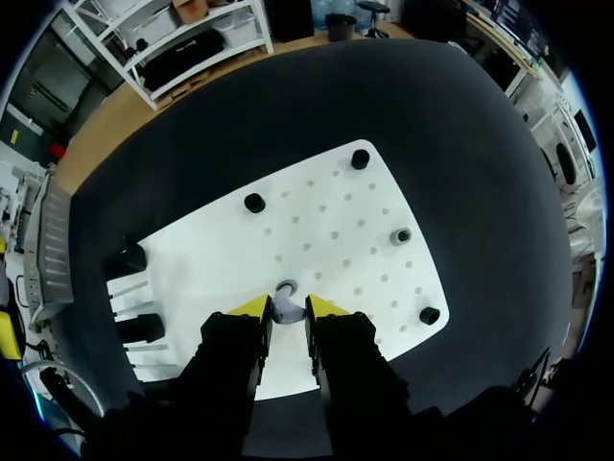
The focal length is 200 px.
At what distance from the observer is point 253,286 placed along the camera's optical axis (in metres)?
0.13

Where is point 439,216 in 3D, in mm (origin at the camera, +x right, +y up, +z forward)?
(114, 6, 132)

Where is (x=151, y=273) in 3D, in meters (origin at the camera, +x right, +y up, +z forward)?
(-0.128, -0.044, 0.143)

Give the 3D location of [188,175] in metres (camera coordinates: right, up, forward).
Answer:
(-0.100, 0.045, 0.168)

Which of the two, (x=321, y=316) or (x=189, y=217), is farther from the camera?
(x=189, y=217)

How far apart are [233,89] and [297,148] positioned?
122mm

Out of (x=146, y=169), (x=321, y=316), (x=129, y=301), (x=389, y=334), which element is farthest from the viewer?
(x=146, y=169)

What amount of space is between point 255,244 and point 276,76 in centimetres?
18.8

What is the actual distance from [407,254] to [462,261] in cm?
5.9

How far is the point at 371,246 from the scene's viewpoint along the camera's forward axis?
12.8cm

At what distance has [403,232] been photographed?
0.12 meters

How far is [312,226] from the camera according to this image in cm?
13.6

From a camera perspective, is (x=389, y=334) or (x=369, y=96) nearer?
(x=389, y=334)

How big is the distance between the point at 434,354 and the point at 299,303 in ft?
0.39

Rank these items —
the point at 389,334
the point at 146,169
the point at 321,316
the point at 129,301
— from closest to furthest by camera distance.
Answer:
the point at 321,316 → the point at 389,334 → the point at 129,301 → the point at 146,169

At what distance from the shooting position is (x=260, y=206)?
0.452 ft

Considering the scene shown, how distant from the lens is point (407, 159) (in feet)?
0.48

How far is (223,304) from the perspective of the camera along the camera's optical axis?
13.1 centimetres

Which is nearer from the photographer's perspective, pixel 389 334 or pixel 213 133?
pixel 389 334

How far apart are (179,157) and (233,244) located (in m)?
0.12

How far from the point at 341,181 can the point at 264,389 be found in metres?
0.17

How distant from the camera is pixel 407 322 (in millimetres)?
113

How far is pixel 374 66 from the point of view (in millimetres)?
177
